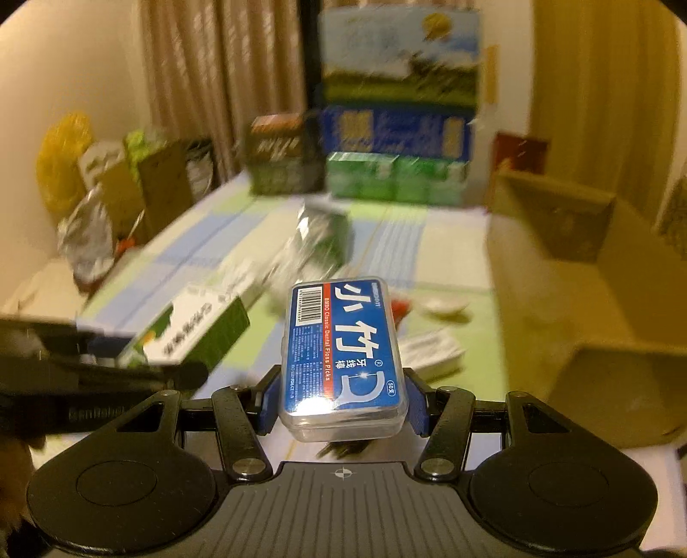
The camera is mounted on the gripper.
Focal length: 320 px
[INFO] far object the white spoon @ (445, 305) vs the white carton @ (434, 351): white spoon
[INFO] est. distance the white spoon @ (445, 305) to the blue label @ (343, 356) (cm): 24.9
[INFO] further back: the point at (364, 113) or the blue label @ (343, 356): point at (364, 113)
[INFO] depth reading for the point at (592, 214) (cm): 35.5
